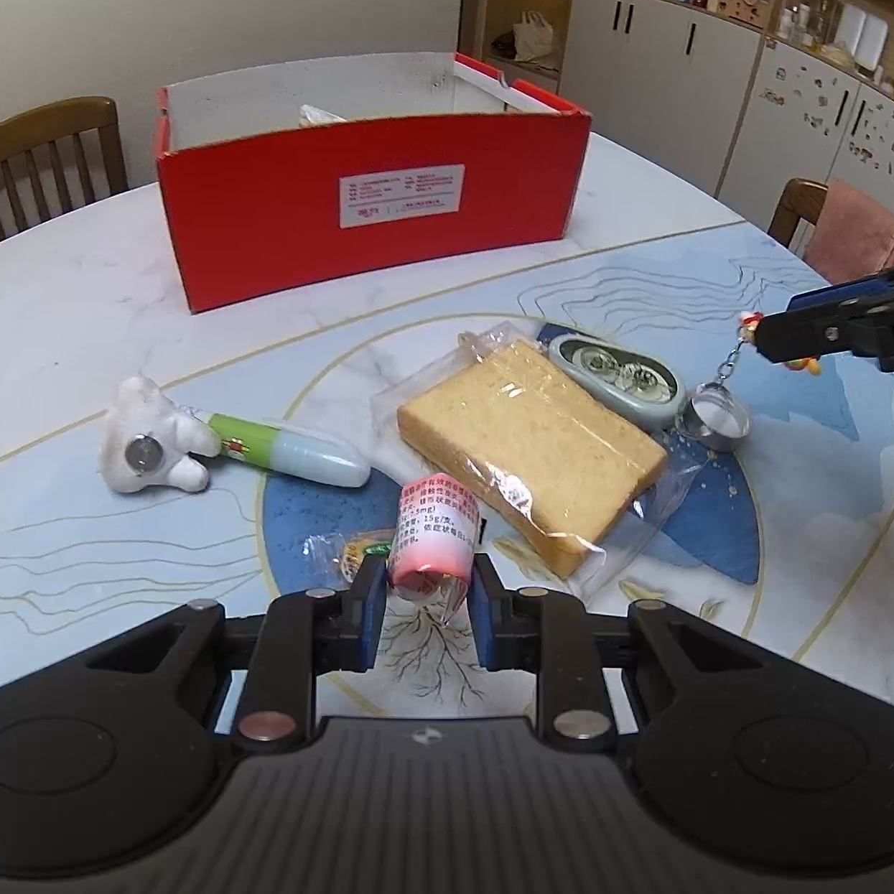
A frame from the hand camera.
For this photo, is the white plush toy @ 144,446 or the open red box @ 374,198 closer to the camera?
The white plush toy.

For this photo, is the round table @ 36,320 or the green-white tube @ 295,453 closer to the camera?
The green-white tube.

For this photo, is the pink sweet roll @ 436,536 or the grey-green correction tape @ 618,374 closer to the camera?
The pink sweet roll.

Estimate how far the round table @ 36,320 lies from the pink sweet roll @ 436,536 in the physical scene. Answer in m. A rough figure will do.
0.36 m.

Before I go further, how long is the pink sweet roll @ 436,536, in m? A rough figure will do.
0.03 m.

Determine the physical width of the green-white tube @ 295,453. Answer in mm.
22 mm.

